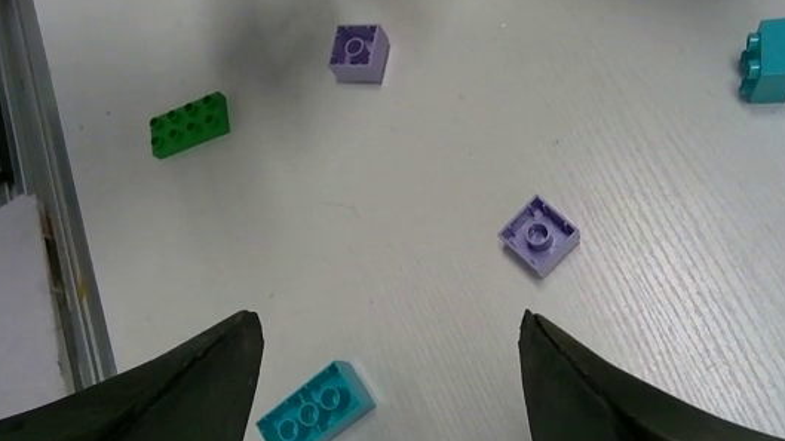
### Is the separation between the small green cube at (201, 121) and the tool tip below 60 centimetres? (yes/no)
yes

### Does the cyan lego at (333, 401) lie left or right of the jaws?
left

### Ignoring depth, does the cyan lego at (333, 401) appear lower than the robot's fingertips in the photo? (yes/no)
yes

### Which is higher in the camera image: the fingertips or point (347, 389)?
the fingertips

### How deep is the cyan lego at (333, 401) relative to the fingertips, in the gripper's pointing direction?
2.9 inches

